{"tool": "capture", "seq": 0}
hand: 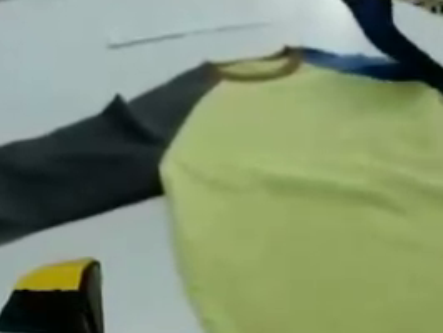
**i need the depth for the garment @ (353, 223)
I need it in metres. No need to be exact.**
0.24 m

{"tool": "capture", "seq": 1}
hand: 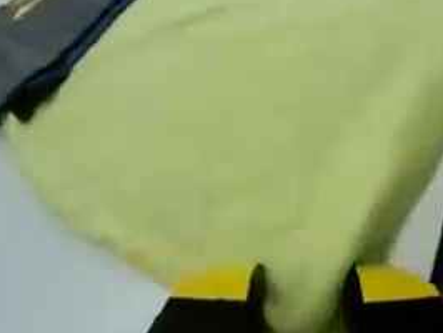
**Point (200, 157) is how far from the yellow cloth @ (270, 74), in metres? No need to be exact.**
0.06 m

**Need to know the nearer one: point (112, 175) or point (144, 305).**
Point (144, 305)

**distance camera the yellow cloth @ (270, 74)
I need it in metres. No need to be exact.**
0.17 m

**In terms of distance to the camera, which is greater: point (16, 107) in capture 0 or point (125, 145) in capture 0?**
Point (16, 107) in capture 0

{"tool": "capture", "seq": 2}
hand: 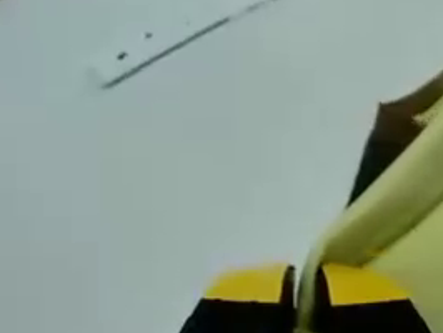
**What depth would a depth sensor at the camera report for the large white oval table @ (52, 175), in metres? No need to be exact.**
0.23 m

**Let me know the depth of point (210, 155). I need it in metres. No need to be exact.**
0.21 m

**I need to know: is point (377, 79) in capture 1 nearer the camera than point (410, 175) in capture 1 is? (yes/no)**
No

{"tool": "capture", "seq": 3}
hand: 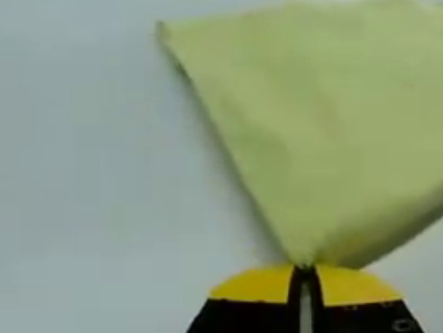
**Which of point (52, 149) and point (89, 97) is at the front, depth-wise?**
Point (52, 149)

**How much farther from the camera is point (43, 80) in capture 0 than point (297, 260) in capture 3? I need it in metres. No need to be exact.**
0.30 m

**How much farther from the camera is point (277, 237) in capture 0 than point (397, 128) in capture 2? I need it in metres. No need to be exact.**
0.06 m

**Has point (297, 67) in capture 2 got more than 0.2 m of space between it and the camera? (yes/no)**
Yes

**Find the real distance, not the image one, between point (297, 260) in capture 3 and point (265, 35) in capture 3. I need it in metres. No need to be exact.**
0.18 m

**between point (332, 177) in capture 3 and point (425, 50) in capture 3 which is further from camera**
Point (425, 50) in capture 3

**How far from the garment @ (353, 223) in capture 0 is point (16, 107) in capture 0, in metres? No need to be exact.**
0.39 m

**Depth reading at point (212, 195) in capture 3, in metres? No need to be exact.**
0.16 m

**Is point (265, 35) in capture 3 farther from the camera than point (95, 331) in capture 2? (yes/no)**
Yes

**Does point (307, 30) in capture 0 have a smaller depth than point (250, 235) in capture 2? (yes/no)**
No

